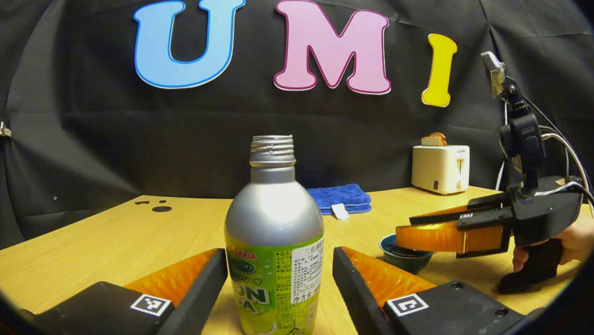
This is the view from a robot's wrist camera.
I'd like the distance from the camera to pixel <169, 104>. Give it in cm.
44.1

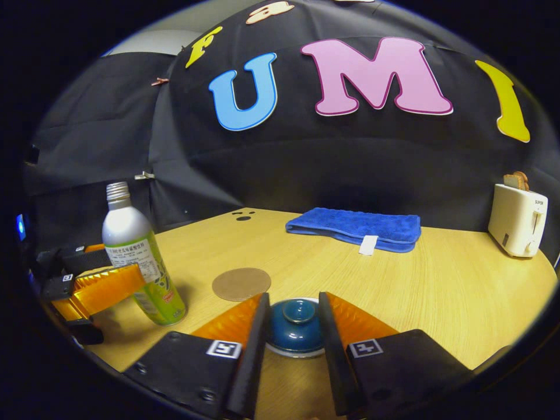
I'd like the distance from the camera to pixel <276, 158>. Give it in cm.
57.1

